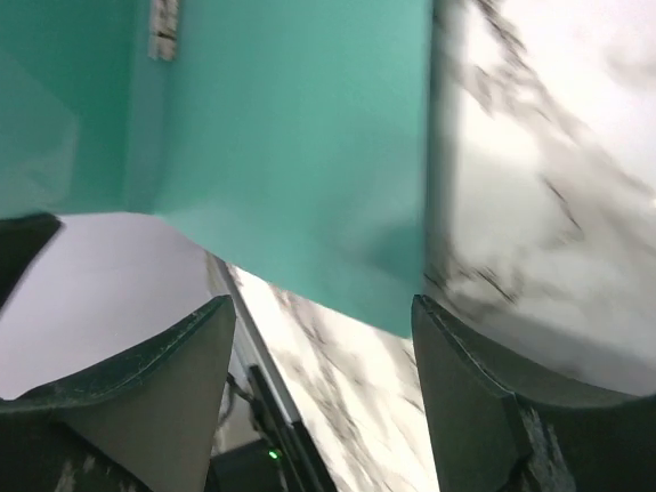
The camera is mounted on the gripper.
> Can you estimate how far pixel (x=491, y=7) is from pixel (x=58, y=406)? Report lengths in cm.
12.5
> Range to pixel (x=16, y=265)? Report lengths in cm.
25.7
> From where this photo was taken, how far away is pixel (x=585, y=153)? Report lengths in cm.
9.7
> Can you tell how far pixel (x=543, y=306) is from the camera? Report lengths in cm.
11.5
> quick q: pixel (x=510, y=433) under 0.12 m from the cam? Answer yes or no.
yes
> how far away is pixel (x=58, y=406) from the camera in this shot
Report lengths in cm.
6.2
